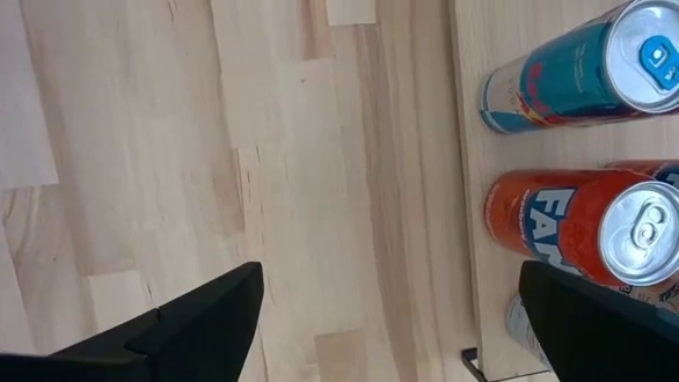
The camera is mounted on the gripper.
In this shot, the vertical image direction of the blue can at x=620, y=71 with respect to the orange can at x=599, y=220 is up.
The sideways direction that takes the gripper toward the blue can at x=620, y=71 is right.
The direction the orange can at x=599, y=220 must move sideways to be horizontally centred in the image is left.
